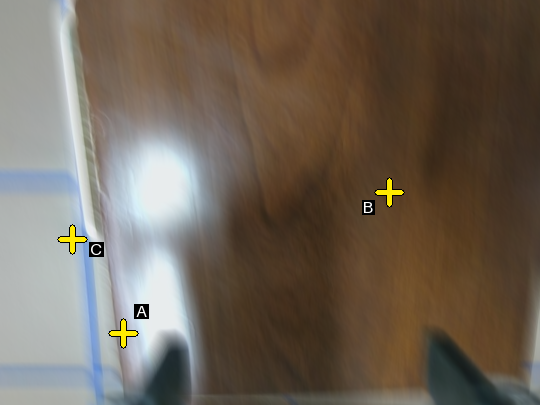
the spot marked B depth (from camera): 16.1 cm.
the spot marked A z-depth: 17.2 cm.
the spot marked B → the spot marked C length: 39.4 cm.
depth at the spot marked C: 44.1 cm.
